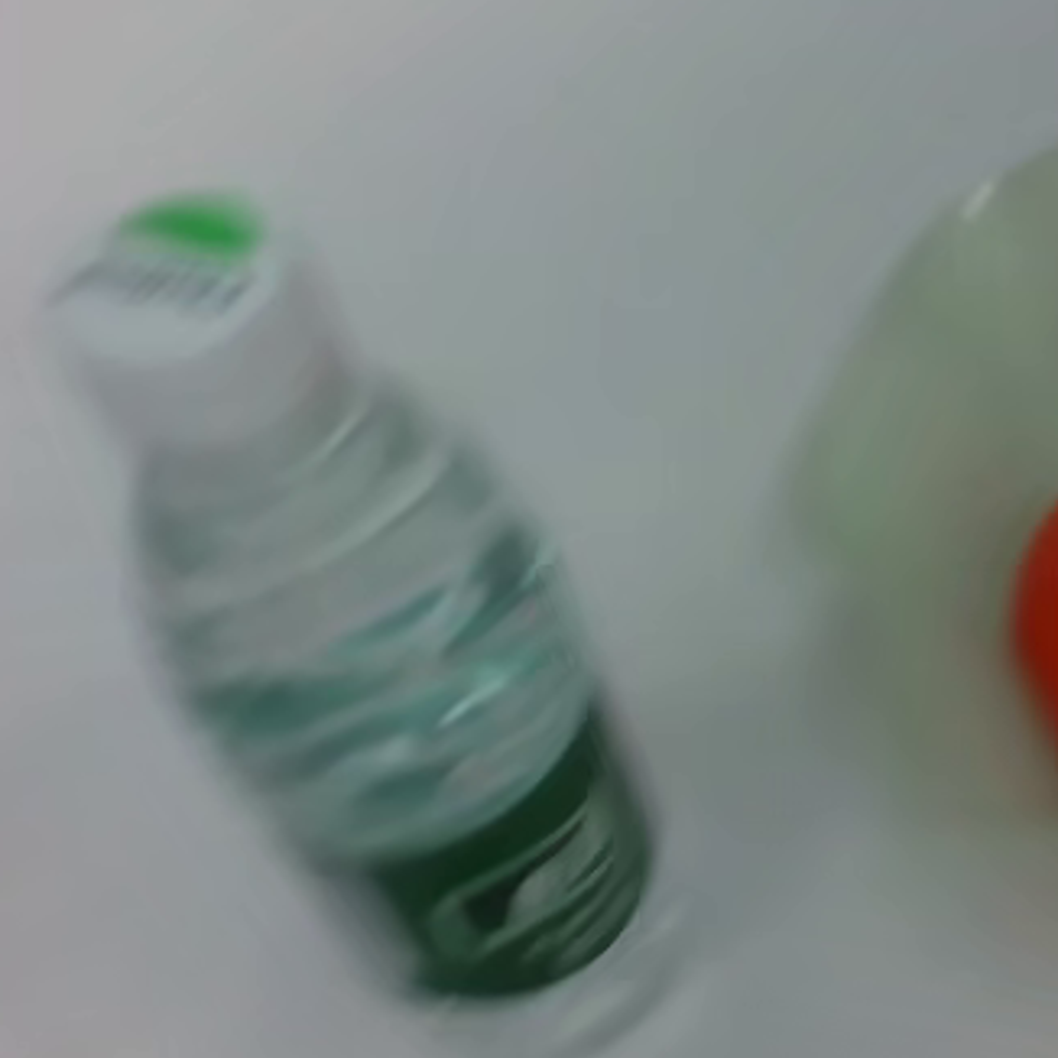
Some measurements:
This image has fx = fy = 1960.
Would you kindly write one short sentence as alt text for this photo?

A blurry view of a clear plastic bottle with a green label on a pale surface, beside a partly visible greenish translucent object with a red part.

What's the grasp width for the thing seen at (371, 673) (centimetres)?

around 5.7 centimetres

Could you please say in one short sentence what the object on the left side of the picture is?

It is a clear plastic bottle with a white cap and a green label.

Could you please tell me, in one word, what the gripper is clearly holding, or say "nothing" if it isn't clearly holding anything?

Nothing

